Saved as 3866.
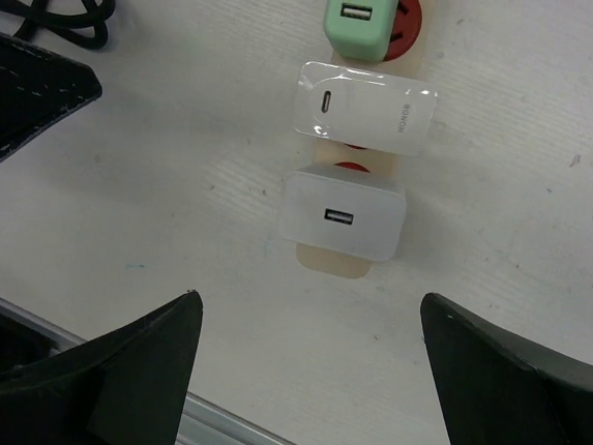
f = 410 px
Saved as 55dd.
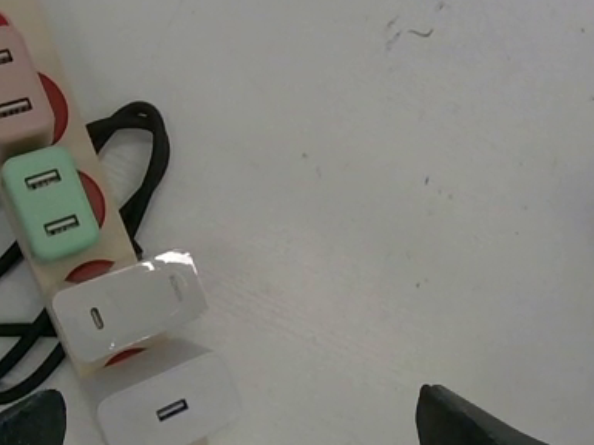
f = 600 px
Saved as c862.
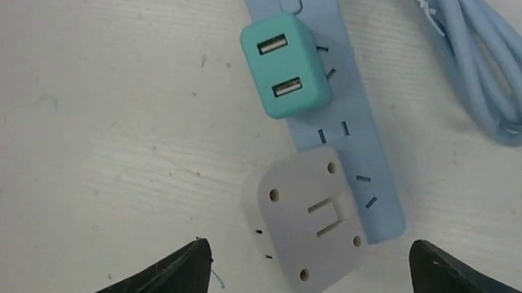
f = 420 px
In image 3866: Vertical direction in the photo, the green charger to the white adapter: down.
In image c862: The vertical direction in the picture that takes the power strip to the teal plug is up.
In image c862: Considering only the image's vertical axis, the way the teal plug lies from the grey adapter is up.
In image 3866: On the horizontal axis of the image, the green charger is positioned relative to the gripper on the right.
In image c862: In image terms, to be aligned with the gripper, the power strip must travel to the left.
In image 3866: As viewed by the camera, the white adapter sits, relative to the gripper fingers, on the right.
